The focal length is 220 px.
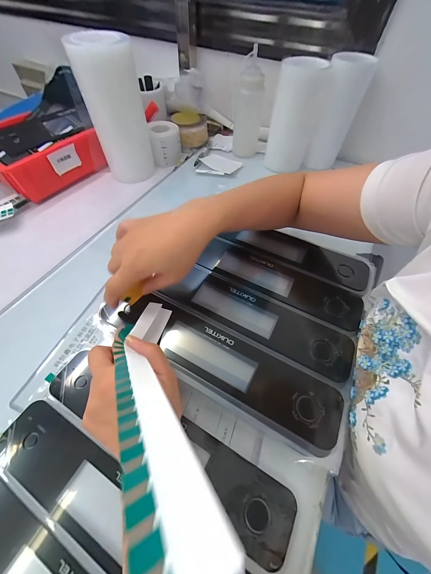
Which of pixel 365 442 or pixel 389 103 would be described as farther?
pixel 389 103

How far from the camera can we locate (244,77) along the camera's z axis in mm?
474

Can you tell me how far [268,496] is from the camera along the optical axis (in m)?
0.227

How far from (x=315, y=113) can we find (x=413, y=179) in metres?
0.386

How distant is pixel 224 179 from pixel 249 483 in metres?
0.581

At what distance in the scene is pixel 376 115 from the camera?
0.504 m

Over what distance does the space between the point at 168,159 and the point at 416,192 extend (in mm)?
554

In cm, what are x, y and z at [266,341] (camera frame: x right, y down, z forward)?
(6.6, 7.0, 27.8)

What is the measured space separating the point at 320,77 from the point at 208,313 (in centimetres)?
50.7

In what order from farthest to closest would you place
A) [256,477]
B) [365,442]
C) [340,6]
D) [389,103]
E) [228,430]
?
[389,103] → [340,6] → [228,430] → [256,477] → [365,442]

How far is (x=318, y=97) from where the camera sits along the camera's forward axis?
44.8 centimetres

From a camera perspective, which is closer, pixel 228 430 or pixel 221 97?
pixel 228 430

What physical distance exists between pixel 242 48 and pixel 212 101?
125 mm

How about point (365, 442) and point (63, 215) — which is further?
point (63, 215)

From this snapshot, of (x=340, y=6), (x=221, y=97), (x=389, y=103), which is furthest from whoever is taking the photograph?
(x=221, y=97)

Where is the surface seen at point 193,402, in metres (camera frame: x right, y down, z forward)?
(-0.028, 0.149, 0.281)

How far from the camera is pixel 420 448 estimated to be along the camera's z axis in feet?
0.494

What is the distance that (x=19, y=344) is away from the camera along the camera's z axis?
32.0cm

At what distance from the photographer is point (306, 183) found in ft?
1.009

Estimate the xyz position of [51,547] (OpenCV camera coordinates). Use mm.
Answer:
(-153, 243, 203)

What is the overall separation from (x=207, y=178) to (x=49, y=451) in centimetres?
58.4

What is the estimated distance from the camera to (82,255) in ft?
1.311

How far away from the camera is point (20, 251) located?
16.90 inches
